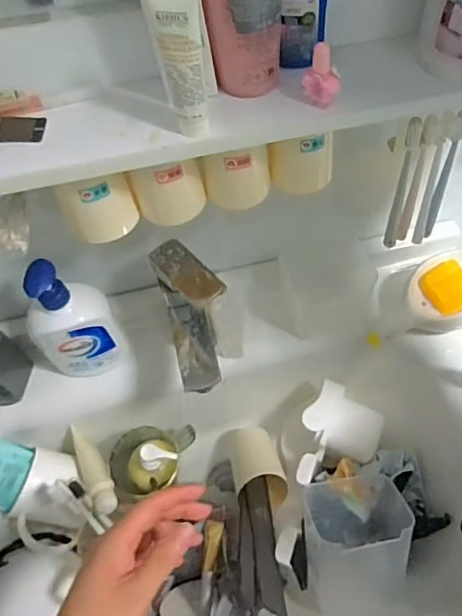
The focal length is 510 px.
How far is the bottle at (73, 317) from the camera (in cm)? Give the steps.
Opposite edges: (52, 263), (52, 366)
Real span ≈ 11.7 cm
Span in pixels = 366 − 263 = 103 px
Distance from the camera = focal length × real span ÷ span in pixels = 510 × 11.7 ÷ 103 = 57.9 cm
